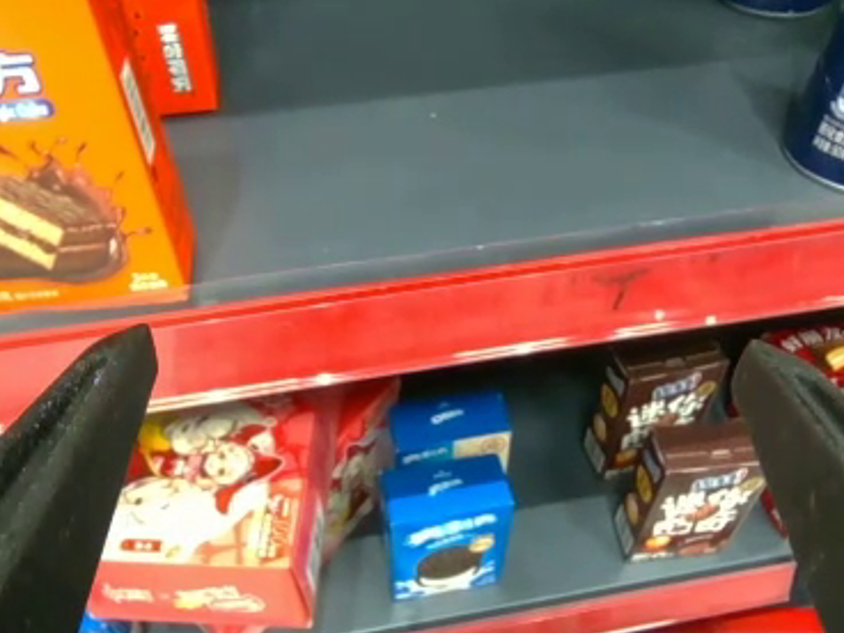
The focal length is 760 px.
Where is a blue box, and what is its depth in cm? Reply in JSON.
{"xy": [448, 498], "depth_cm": 57.1}
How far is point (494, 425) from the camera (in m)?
0.60
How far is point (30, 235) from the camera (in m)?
0.27
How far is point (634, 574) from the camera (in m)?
0.68
